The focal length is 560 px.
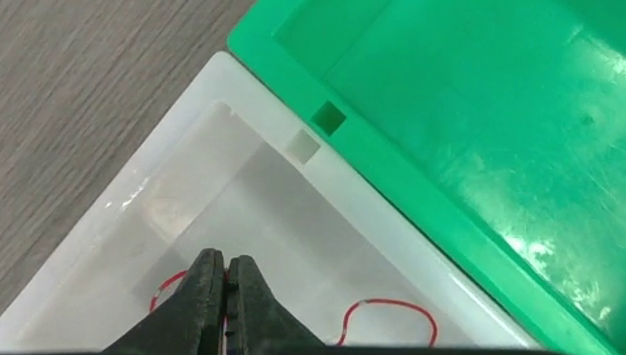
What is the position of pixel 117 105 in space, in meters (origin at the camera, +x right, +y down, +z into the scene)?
(-0.086, -0.032, 0.239)

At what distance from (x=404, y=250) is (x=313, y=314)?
0.300 ft

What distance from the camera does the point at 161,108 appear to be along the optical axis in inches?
9.28

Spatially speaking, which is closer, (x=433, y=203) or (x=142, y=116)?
(x=433, y=203)

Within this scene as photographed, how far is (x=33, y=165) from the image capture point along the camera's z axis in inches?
9.72

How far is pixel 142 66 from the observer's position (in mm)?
237

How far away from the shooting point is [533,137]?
210 mm

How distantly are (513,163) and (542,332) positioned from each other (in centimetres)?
8.6

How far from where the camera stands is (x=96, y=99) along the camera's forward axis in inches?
9.48

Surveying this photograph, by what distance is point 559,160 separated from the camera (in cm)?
20.9

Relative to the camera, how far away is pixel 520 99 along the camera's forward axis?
211 millimetres

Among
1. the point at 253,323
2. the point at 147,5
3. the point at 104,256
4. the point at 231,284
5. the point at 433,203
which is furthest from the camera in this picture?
the point at 147,5

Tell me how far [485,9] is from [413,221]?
0.105 m

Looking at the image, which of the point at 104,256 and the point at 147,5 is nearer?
the point at 104,256

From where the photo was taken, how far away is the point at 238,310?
0.332 feet

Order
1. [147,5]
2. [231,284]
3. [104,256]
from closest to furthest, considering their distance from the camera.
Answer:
[231,284] < [104,256] < [147,5]

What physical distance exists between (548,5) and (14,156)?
9.04 inches

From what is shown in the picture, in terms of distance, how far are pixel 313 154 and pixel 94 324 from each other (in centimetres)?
15.5

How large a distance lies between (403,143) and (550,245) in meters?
0.062

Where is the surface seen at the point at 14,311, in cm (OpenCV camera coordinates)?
(-9.3, 4.2, 16.3)

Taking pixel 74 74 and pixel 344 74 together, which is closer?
pixel 344 74

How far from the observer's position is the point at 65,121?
9.58 inches

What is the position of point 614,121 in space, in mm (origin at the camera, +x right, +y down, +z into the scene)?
(101, -19, 206)
